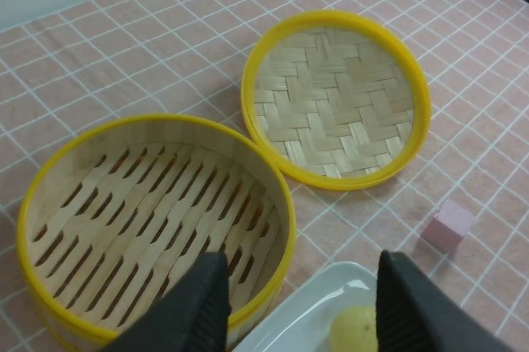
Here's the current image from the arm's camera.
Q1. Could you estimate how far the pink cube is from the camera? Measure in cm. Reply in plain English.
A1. Roughly 52.4 cm.

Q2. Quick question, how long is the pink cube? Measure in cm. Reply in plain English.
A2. I'd say 4.9 cm.

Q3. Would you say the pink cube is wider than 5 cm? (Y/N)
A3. N

